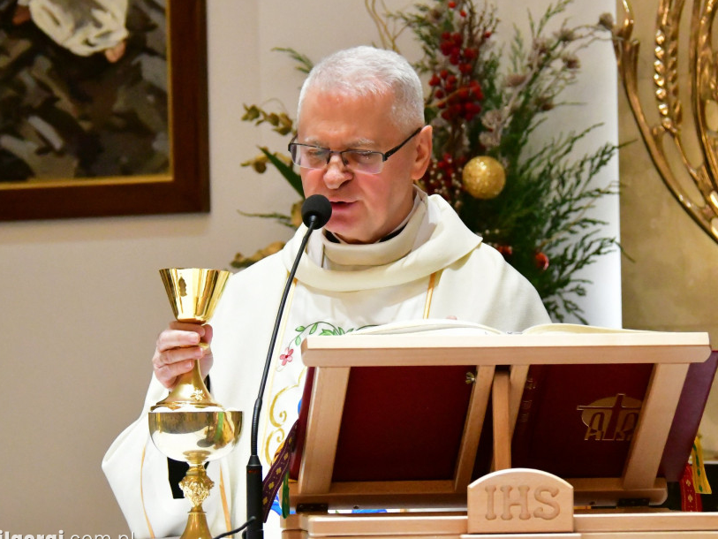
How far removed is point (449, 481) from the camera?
10.9 feet

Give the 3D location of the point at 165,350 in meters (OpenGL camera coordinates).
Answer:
(-0.34, -0.14, -3.63)

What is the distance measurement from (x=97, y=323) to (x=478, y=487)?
6.09 m

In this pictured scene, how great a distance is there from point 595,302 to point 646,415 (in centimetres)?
474

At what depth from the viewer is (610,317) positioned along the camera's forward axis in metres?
7.80

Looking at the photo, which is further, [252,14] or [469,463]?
[252,14]

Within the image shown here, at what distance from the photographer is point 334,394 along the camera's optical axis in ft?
9.76

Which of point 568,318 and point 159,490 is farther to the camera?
point 568,318

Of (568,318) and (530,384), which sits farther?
(568,318)

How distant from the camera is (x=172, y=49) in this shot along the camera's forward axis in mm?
8714

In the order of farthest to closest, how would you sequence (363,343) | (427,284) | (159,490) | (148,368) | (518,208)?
1. (148,368)
2. (518,208)
3. (427,284)
4. (159,490)
5. (363,343)

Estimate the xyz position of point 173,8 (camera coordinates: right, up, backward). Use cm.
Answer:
(-78, 110, -871)

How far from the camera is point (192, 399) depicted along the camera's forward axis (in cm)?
351

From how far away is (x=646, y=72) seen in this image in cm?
768

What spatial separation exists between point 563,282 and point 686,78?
0.90 m

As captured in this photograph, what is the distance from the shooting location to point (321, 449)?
3106 millimetres

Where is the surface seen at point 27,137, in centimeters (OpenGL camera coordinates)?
(-144, 57, -901)

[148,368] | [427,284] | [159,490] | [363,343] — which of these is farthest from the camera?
[148,368]

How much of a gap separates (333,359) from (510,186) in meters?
4.70

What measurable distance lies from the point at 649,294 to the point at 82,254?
8.41ft

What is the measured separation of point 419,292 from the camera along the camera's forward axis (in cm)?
564

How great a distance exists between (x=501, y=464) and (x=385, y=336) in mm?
248

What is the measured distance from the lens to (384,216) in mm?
5562
